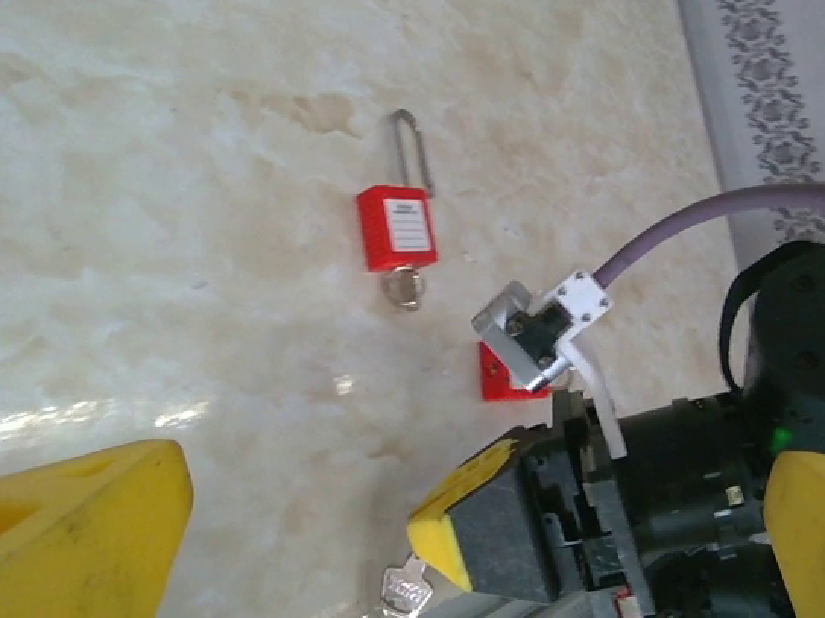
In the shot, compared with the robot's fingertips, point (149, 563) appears lower.
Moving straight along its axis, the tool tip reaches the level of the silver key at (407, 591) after 5.1 inches.
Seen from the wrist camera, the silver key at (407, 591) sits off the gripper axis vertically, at 8.5 inches down.
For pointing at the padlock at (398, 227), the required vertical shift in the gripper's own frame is down.
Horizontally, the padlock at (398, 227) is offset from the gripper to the left.
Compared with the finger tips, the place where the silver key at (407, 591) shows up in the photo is lower.
